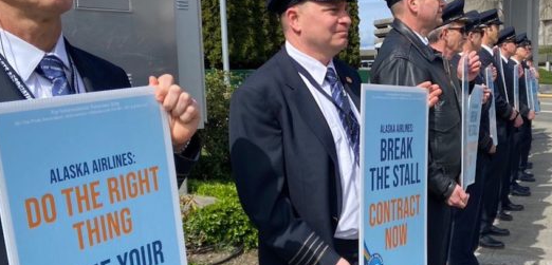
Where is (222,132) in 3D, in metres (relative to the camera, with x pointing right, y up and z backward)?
(-0.69, 0.00, -7.17)

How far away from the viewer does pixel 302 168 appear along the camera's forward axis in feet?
6.52

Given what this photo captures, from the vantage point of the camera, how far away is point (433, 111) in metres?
2.83

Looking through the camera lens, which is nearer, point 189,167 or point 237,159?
point 189,167

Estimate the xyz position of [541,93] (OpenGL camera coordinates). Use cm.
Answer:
(1569, 229, -3101)

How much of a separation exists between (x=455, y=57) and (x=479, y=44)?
129 centimetres

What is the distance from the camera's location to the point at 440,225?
2806 mm

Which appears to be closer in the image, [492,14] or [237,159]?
[237,159]

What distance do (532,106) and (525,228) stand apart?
7.65 feet

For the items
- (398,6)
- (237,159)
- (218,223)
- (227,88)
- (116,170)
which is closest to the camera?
(116,170)

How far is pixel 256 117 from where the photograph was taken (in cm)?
199

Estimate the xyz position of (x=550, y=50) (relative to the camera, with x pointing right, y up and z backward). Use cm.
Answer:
(3040, 912, -5801)

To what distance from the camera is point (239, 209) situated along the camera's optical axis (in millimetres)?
4747

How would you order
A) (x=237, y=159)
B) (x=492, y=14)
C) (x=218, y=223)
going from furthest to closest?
(x=492, y=14) > (x=218, y=223) > (x=237, y=159)

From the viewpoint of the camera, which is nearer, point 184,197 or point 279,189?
point 279,189

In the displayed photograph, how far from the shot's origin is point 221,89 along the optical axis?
7.47m

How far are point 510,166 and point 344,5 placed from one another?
501 centimetres

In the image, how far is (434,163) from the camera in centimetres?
275

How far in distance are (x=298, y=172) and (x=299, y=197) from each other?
3.9 inches

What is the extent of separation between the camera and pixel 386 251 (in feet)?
6.68

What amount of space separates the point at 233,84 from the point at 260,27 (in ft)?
54.0

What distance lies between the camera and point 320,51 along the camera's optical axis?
7.06 ft

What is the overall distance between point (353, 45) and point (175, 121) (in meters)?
26.6
